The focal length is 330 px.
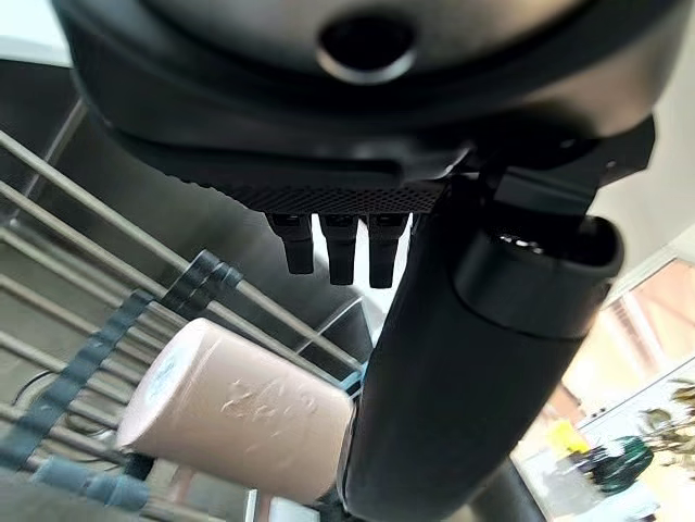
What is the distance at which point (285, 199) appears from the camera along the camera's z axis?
9.0 centimetres

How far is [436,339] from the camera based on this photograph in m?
0.063

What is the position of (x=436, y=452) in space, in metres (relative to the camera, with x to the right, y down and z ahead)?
(0.017, 0.042, 0.078)

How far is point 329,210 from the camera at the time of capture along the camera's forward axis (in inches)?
3.81

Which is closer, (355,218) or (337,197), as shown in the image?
(337,197)

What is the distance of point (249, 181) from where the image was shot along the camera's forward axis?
63 mm

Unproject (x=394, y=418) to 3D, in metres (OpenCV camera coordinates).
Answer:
(0.007, 0.033, 0.077)

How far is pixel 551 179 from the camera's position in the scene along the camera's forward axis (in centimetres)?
5.2

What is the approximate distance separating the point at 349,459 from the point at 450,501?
30 mm

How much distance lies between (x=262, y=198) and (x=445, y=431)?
0.074 m

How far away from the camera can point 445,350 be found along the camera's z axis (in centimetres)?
6.3

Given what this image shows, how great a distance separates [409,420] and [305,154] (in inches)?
2.38

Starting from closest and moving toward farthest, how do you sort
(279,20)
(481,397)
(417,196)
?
(279,20) < (481,397) < (417,196)

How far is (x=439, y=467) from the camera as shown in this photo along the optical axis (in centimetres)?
8.0

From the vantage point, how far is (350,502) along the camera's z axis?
3.91 inches

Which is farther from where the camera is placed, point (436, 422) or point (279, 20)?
point (436, 422)

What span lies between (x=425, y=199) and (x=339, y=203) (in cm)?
2.4

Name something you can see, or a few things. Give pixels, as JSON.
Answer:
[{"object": "cup", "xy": [240, 420]}]
